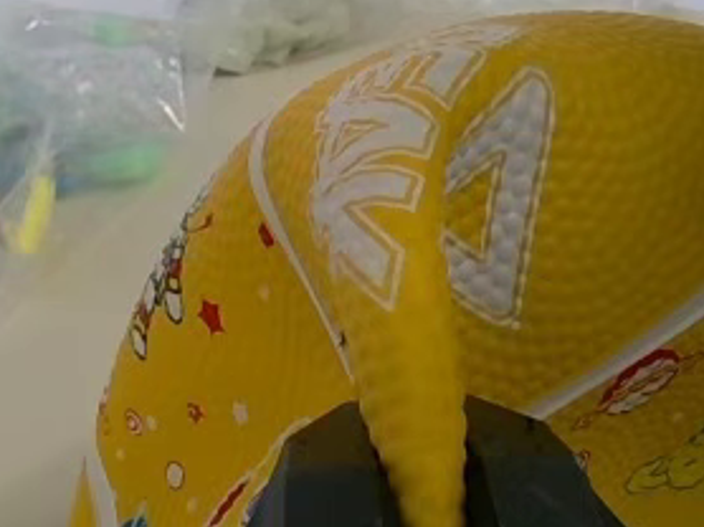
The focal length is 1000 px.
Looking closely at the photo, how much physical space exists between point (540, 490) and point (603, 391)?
5.1 centimetres

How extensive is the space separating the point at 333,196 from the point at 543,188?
1.16 inches

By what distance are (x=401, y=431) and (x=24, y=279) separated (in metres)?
0.32

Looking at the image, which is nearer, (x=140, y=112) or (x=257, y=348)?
(x=257, y=348)

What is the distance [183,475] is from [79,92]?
331 mm

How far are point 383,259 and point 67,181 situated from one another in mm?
362

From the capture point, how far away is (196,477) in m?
0.14

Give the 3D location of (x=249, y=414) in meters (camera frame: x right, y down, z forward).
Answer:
(-0.013, 0.020, 0.128)

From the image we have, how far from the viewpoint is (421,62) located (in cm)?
11.2

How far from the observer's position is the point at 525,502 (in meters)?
0.07

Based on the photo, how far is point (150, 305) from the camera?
0.478ft

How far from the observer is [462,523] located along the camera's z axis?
7.3 cm

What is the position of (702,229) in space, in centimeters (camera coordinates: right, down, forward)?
(4.3, -0.4, 12.4)

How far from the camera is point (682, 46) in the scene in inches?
4.90

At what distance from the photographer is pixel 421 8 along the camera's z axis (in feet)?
2.01

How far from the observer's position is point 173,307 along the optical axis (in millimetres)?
139

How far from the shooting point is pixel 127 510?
0.15m

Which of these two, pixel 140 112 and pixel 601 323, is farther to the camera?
pixel 140 112

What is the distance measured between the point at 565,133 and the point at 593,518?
0.178ft

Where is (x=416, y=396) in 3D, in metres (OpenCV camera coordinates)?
(0.005, 0.010, 0.076)
